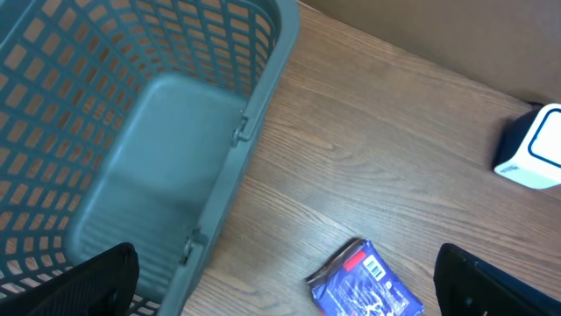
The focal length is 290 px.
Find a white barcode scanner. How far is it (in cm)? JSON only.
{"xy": [529, 156], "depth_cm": 46.5}
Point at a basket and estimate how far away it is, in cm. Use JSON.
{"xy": [138, 79], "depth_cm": 50.0}
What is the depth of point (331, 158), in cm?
52.7
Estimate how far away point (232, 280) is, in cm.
47.5
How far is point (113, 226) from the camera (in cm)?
47.5
